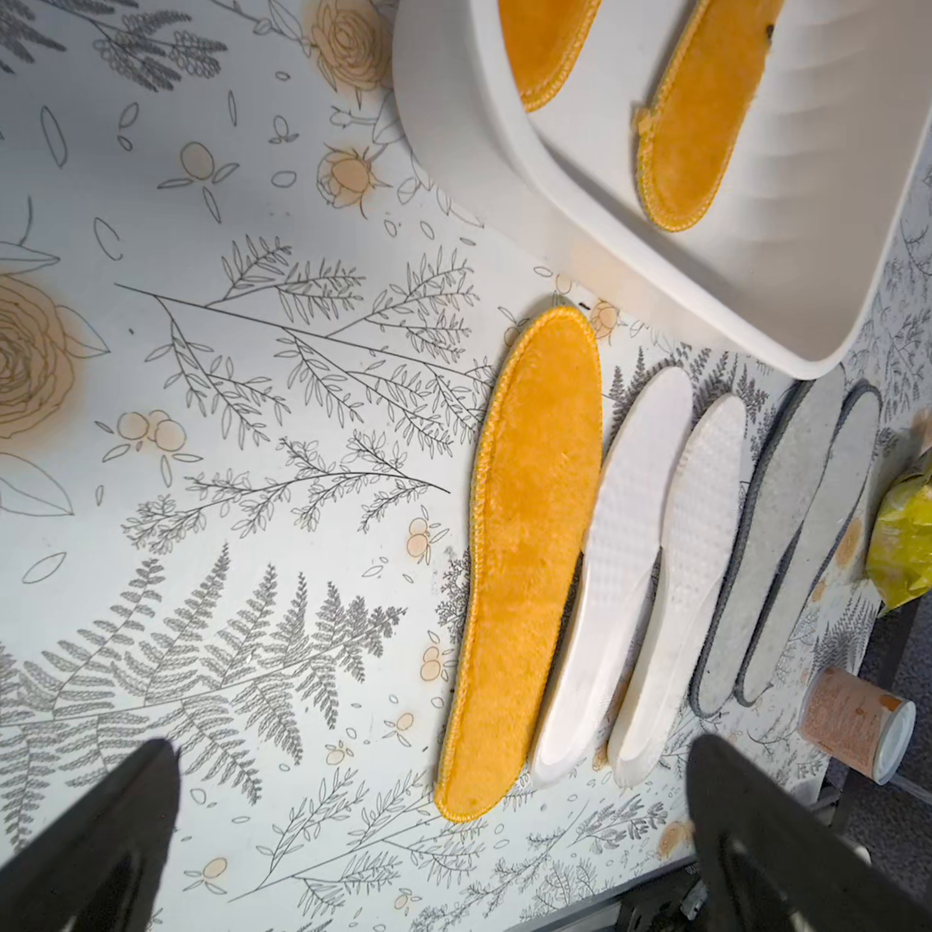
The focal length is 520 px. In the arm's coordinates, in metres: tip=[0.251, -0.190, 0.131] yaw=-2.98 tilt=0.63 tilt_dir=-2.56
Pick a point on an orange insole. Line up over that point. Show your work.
Orange insole: pixel (534, 487)
Going straight down, the gripper lands at: (249, 553)
Offset right in the image ≈ 0.128 m
Offset up in the image ≈ 0.006 m
Image right, in the arm's axes = (cos(yaw), sin(yaw)) = (cos(-2.98), sin(-2.98)) = (-0.987, -0.161)
Image up, in the arm's axes = (-sin(yaw), cos(yaw)) = (0.161, -0.987)
Move = offset right · image right + offset up · image up = 0.128 · (-0.987, -0.161) + 0.006 · (0.161, -0.987) = (-0.125, -0.027) m
Goal = tip + move = (0.251, -0.190) + (-0.125, -0.027) = (0.126, -0.217) m
Length of the move = √((-0.125)² + (-0.027)²) = 0.128 m
Already lined up (within 0.02 m)? 0.128 ≥ 0.02, so no
